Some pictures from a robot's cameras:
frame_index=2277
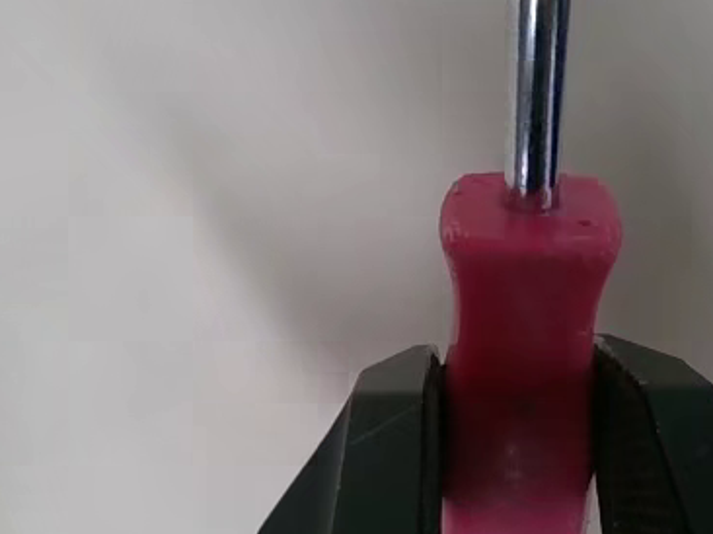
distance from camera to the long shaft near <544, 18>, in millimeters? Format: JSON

{"answer_mm": 75}

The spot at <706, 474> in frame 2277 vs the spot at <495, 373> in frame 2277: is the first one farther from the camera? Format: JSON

{"answer": false}

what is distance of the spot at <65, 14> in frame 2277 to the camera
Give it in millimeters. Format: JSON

{"answer_mm": 128}

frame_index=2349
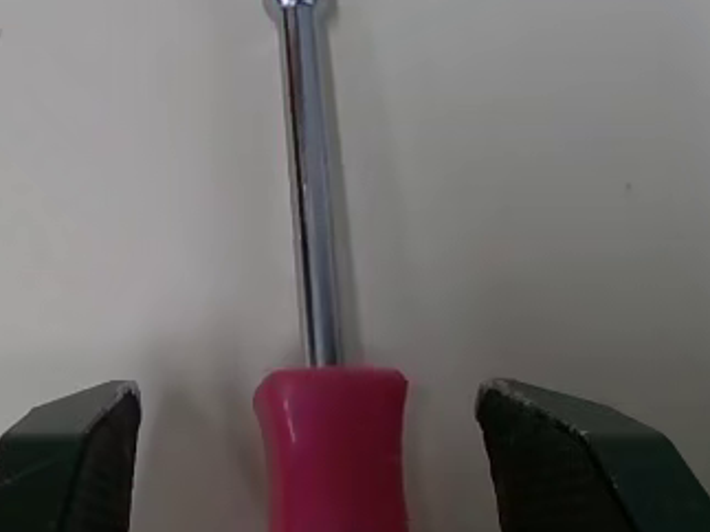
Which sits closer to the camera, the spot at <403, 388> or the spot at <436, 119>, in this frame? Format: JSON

{"answer": "spot at <403, 388>"}

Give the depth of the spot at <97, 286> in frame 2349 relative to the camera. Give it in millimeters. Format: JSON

{"answer_mm": 111}

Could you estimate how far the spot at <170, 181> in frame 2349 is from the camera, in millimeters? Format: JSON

{"answer_mm": 118}

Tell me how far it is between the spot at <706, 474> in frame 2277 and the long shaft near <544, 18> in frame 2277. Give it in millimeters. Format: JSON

{"answer_mm": 45}

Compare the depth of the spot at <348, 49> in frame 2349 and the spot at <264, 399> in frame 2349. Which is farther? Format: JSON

{"answer": "spot at <348, 49> in frame 2349"}

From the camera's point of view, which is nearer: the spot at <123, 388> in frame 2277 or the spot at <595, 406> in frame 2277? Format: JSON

{"answer": "spot at <595, 406> in frame 2277"}

